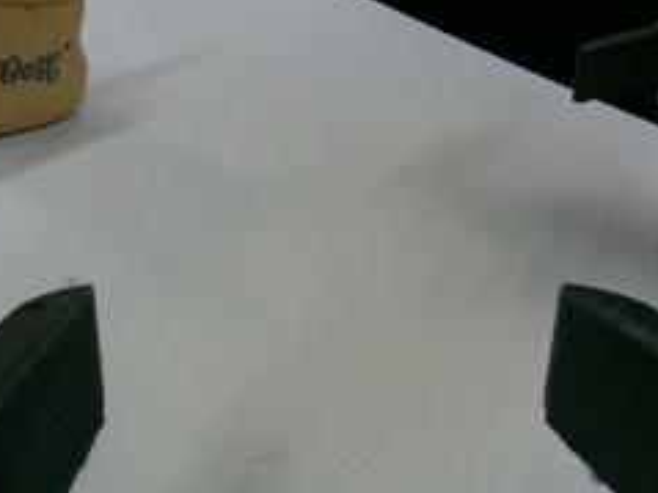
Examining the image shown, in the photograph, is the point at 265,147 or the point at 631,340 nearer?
the point at 631,340

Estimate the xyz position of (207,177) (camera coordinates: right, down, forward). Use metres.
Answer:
(-0.056, -0.031, 0.270)

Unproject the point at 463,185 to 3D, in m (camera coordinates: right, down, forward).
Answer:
(0.073, -0.033, 0.338)

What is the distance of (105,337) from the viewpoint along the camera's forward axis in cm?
18.5

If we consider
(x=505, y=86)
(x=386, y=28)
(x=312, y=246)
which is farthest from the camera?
(x=386, y=28)

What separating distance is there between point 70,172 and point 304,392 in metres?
0.138

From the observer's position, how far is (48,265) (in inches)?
7.89

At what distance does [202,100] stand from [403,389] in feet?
0.657

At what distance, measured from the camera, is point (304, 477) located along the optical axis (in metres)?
0.168

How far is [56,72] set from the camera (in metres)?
0.245

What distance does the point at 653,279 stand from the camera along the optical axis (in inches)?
12.61

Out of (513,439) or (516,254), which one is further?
(516,254)

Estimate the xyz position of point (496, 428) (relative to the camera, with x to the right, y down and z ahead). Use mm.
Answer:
(57, 62, 206)

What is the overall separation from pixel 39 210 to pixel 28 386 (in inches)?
6.76

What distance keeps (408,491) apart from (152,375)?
8.5 centimetres

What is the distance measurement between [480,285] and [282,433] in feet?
0.419

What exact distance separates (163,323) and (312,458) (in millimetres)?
66

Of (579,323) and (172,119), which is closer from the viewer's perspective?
(579,323)

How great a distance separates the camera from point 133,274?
0.688ft

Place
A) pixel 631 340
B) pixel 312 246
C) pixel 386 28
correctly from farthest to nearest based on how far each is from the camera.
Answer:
pixel 386 28, pixel 312 246, pixel 631 340

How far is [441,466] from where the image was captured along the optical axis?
0.187m

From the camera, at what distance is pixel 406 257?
0.269 meters

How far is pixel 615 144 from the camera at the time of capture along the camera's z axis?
458 millimetres
